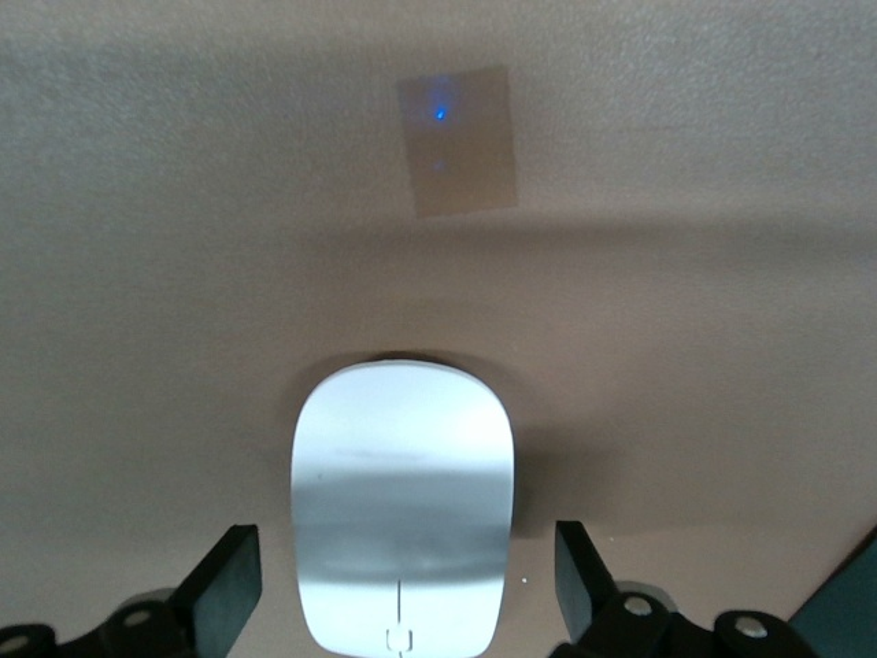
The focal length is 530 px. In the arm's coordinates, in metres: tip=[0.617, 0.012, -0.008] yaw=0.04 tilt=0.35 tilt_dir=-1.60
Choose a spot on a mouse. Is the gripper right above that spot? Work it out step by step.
Mouse: pixel (404, 507)
Going straight down, the gripper lands at: (409, 535)
Error right in the picture ≈ 0.001 m
Error up in the picture ≈ 0.020 m
Picture right, in the arm's axes = (cos(yaw), sin(yaw)) = (cos(0.04), sin(0.04)) = (0.999, 0.040)
Picture up, in the arm's axes = (-sin(yaw), cos(yaw)) = (-0.040, 0.999)
Move = error right * picture right + error up * picture up = 0.001 * (0.999, 0.040) + 0.020 * (-0.040, 0.999) = (0.000, 0.020) m
Target = tip + move = (0.617, 0.012) + (0.000, 0.020) = (0.617, 0.032) m
Length of the move = sqrt(0.000^2 + 0.020^2) = 0.02000 m
Lined up (within 0.02 m)? 0.02000 >= 0.02, so no
